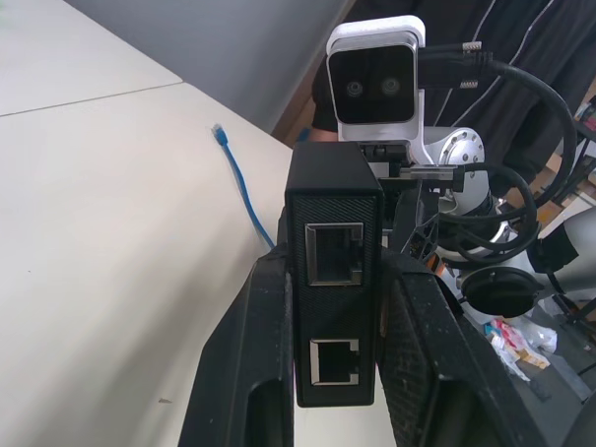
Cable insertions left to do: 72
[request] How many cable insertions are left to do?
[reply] 72 insertions
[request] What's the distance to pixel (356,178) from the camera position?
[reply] 8.5 centimeters
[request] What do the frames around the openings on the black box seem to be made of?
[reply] Shiny metal
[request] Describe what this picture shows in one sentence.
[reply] A black gripper holds a small black box with two square ports above a white table, with a blue cable on the table and robot equipment behind it.
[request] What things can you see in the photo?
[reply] A black box with two ports, black gripper fingers, a blue cable, a white table, and white and black robot equipment with black cables.
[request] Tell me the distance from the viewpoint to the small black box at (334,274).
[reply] 8.4 centimeters
